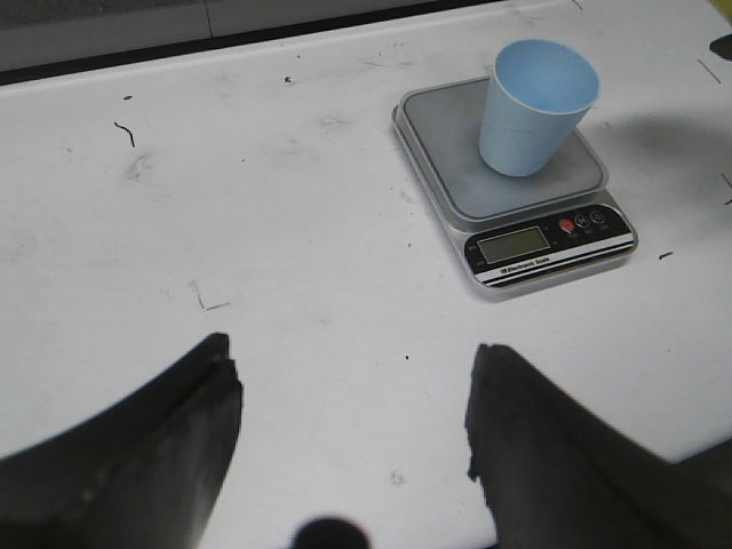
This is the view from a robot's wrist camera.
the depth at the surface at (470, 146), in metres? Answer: Roughly 0.46 metres.
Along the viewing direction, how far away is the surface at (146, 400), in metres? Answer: Its depth is about 0.09 metres.
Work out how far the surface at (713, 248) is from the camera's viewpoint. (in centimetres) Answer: Looks like 48 centimetres.
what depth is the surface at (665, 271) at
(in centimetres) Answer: Depth: 46 centimetres.
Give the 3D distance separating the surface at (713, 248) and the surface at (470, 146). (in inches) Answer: My estimate is 9 inches.
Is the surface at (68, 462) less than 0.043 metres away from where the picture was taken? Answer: no
